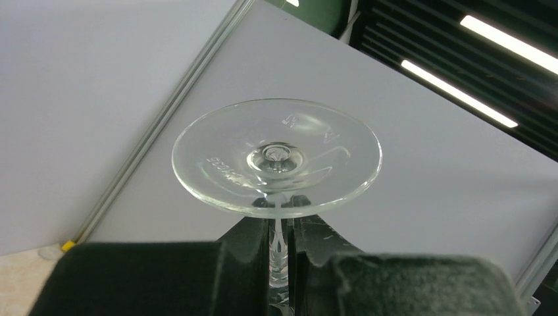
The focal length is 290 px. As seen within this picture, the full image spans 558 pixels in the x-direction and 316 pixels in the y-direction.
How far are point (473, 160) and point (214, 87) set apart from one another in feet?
2.42

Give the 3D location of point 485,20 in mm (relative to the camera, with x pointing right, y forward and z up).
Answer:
(1296, 1806, 886)

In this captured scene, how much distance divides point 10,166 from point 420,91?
3.111ft

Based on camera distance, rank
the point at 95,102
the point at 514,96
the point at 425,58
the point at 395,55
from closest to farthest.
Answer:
the point at 95,102 < the point at 514,96 < the point at 425,58 < the point at 395,55

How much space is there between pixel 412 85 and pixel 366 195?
1.049 ft

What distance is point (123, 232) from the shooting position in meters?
0.85

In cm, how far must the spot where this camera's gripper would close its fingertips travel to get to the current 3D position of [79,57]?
60.4

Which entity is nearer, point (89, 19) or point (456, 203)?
point (89, 19)

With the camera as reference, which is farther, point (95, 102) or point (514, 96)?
point (514, 96)

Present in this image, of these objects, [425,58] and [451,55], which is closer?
[451,55]

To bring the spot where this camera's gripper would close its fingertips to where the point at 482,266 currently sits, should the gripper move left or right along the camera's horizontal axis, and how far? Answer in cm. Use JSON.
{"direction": "right", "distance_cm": 2.3}

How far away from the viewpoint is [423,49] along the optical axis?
2.35 m

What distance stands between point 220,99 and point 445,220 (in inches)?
27.41

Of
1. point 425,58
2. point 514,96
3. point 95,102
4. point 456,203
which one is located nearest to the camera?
point 95,102

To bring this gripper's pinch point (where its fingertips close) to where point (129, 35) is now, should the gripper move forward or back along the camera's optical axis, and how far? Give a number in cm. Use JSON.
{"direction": "forward", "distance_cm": 46.5}

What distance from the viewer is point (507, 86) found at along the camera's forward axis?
2.09 meters

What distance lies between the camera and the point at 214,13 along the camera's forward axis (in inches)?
31.59

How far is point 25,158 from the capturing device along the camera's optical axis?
1.883 ft

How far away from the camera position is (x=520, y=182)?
2.305ft

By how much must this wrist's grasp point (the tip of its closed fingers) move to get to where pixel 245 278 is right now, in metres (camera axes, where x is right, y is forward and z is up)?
(-0.008, -0.090, -0.006)

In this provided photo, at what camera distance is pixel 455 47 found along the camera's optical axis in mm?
2119

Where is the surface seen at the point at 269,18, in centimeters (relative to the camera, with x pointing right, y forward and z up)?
(-4.2, 84.5, 41.5)

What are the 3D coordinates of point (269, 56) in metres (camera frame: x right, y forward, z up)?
(-0.042, 0.832, 0.298)

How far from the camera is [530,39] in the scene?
170.7 cm

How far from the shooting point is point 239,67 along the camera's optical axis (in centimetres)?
84.1

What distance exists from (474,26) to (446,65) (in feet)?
1.51

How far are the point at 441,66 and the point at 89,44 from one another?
2.54m
